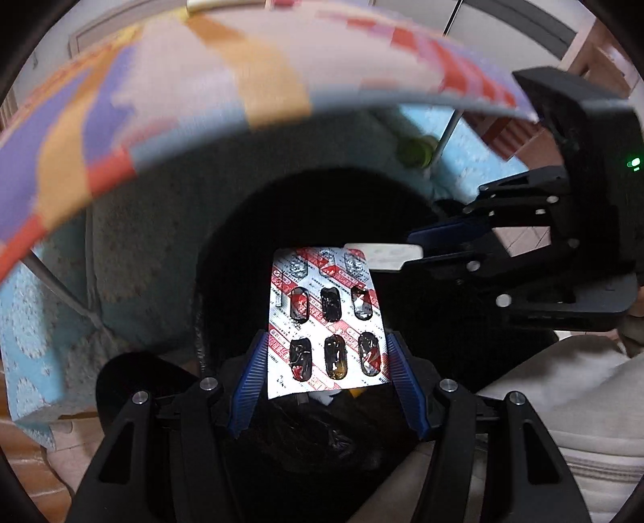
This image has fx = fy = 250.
Q1. What distance separates the spot at pixel (x=184, y=165) from the camera? A rough figure will do. Reply in plain English.
A1. The depth of the spot at pixel (x=184, y=165) is 333 millimeters.

Q2. From where the camera sits, does the spot at pixel (x=364, y=328) lie nearer than the spot at pixel (x=335, y=119)?
A2. Yes

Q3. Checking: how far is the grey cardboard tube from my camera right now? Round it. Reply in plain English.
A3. No grey cardboard tube in view, so I can't say.

